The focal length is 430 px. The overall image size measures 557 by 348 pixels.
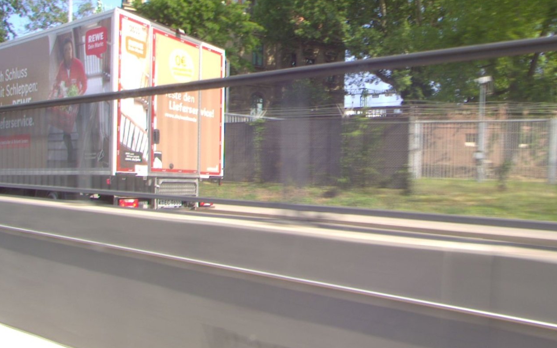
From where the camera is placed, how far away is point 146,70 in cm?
611

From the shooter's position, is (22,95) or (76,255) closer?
(76,255)

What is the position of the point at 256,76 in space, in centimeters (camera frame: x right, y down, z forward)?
(-14, -63, 296)

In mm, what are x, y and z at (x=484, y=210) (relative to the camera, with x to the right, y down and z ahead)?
(4454, 748, 8995)

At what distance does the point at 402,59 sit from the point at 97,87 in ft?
17.0

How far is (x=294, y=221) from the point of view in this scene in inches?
112

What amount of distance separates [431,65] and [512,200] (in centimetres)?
861

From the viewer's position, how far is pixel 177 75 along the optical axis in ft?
21.4

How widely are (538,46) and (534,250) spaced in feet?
16.2

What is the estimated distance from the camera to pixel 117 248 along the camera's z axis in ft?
11.9

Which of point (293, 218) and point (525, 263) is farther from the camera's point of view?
point (525, 263)

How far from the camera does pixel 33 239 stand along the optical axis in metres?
4.44

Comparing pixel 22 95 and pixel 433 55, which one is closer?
pixel 433 55

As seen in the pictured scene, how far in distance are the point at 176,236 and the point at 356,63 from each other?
1740mm

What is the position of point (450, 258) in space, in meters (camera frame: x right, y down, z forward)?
(2.12, 1.00, 5.12)

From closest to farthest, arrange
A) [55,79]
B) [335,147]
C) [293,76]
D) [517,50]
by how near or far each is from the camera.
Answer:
[517,50]
[293,76]
[55,79]
[335,147]

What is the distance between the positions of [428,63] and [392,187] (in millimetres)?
9074

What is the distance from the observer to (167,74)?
6412 mm

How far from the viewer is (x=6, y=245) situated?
15.7 ft

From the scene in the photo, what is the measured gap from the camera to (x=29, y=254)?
451 centimetres

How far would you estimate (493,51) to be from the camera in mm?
2082

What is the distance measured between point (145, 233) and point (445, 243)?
15.4ft

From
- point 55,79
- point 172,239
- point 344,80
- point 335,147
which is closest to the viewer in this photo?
point 344,80
